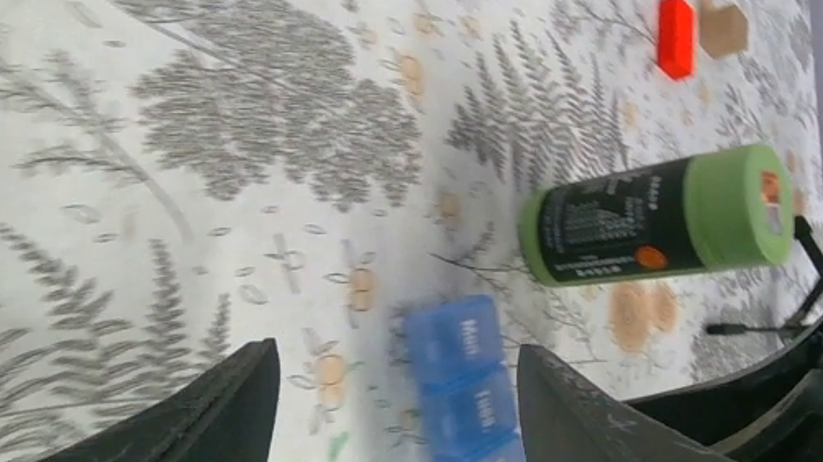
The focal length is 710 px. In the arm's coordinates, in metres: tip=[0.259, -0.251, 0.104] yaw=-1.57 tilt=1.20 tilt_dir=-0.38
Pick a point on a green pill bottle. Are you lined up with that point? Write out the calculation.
Green pill bottle: at (689, 215)
Going straight down, the gripper lands at: (184, 369)
Offset right in the picture ≈ 0.166 m
Offset up in the picture ≈ 0.063 m
Picture right, in the arm's axes = (cos(yaw), sin(yaw)) = (cos(-1.57), sin(-1.57)) = (0.001, -1.000)
Picture up, in the arm's axes = (-sin(yaw), cos(yaw)) = (1.000, 0.001)
Move = offset right × picture right + offset up × picture up = 0.166 × (0.001, -1.000) + 0.063 × (1.000, 0.001) = (0.063, -0.166) m
Target = tip + move = (0.259, -0.251) + (0.063, -0.166) = (0.322, -0.417) m
Length of the move = √(0.063² + (-0.166)²) = 0.178 m
Lined up (within 0.02 m)? 0.178 ≥ 0.02, so no
